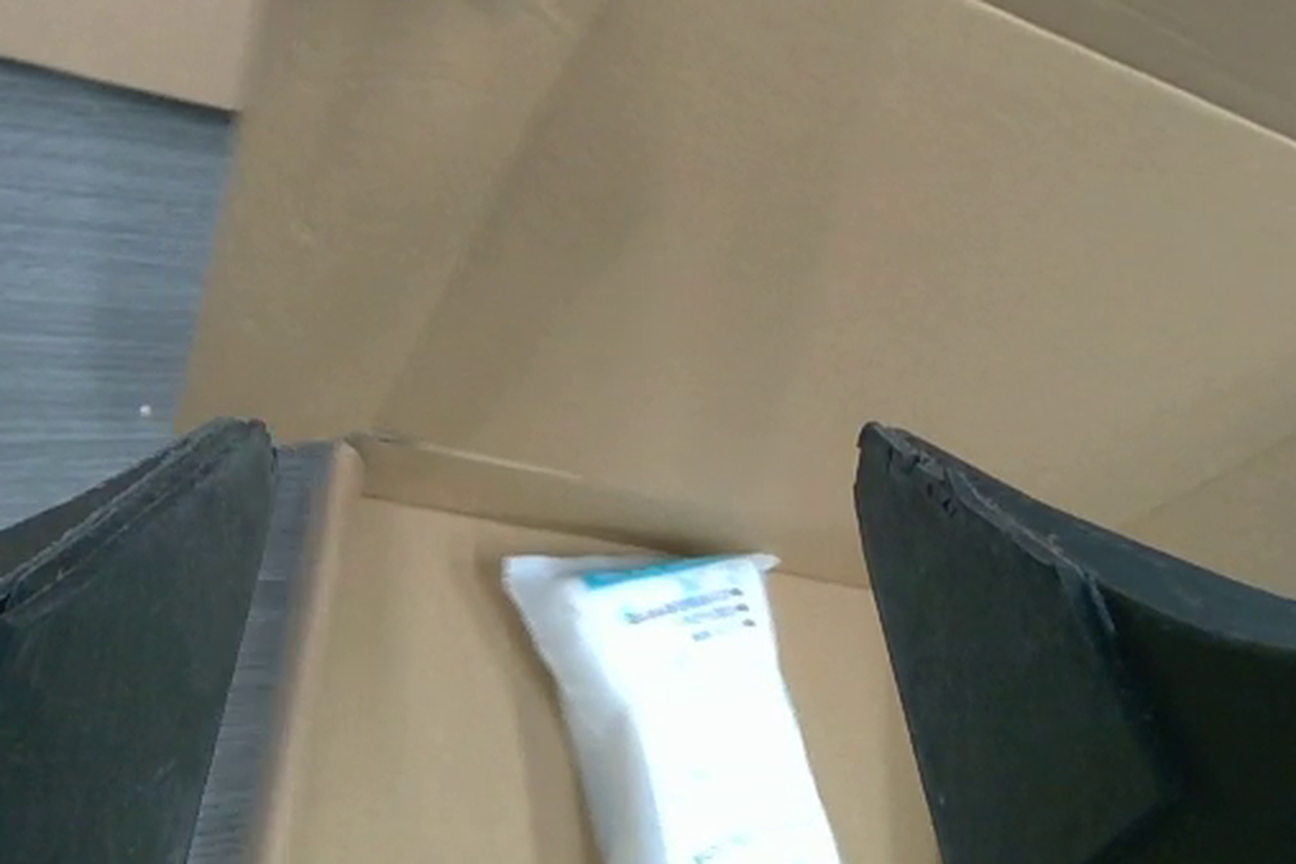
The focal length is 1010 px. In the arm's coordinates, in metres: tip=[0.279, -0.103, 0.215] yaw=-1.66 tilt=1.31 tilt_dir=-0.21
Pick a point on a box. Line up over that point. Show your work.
Box: at (944, 98)
Going straight down, the gripper lands at: (309, 603)
Offset right in the picture ≈ 0.069 m
Offset up in the picture ≈ 0.069 m
Picture right, in the arm's axes = (cos(yaw), sin(yaw)) = (cos(-1.66), sin(-1.66)) = (-0.089, -0.996)
Picture up, in the arm's axes = (-sin(yaw), cos(yaw)) = (0.996, -0.089)
Move = offset right × picture right + offset up × picture up = 0.069 × (-0.089, -0.996) + 0.069 × (0.996, -0.089) = (0.063, -0.075) m
Goal = tip + move = (0.279, -0.103) + (0.063, -0.075) = (0.342, -0.178) m
Length of the move = √(0.063² + (-0.075)²) = 0.098 m
Lined up before the move (within 0.02 m)? 0.098 ≥ 0.02, so no
